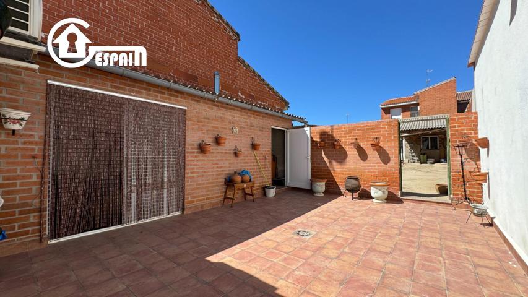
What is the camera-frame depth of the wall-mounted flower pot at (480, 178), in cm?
451.8
